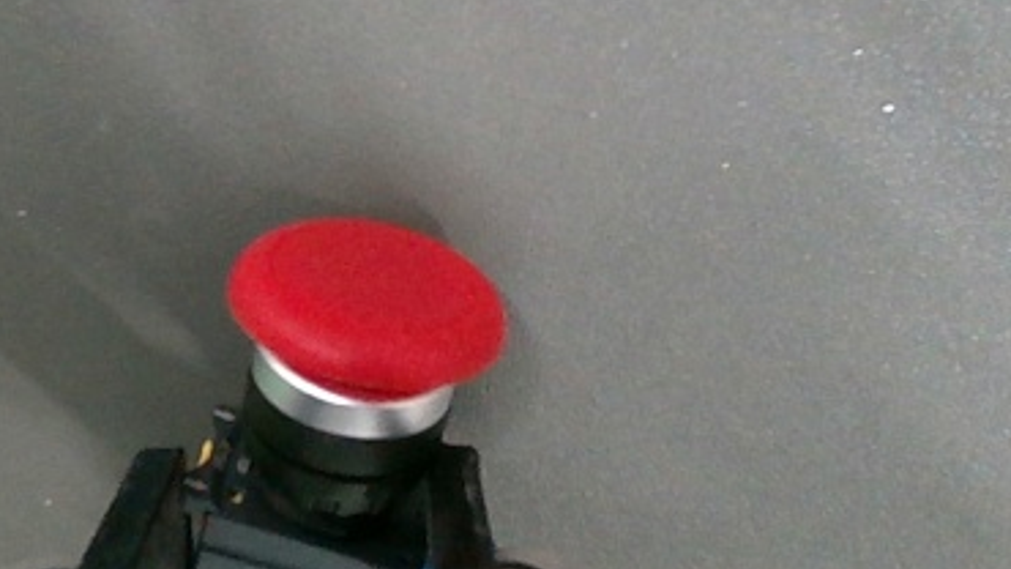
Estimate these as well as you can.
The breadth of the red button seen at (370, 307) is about 38 millimeters.
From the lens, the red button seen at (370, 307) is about 141 millimeters away.
